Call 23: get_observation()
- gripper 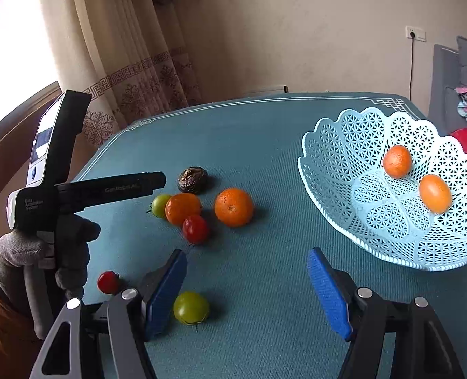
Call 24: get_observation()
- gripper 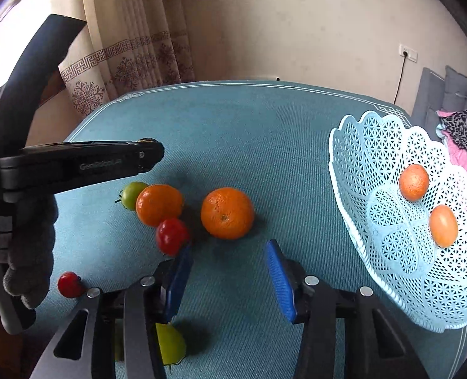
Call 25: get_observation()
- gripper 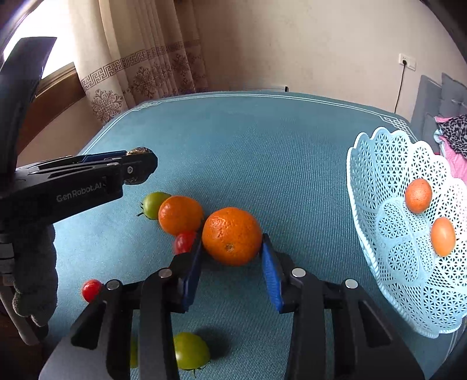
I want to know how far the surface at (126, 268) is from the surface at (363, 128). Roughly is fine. 40 cm.
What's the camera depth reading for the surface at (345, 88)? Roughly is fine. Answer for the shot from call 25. 93 cm.
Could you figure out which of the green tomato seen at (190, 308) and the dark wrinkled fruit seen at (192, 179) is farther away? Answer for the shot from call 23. The dark wrinkled fruit.
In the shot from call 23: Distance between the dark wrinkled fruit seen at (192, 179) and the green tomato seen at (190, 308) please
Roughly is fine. 16 cm.
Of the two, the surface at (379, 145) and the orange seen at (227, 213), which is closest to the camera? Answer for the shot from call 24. The orange seen at (227, 213).
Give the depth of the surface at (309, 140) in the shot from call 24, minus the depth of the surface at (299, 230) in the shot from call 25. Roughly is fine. 7 cm.
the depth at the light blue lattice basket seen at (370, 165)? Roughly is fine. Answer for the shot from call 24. 16 cm.
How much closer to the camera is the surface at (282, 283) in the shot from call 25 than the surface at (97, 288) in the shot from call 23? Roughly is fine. 12 cm.
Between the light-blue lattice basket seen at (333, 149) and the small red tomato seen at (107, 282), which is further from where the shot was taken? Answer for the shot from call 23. The light-blue lattice basket.
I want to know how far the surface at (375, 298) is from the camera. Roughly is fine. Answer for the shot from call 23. 6 cm.
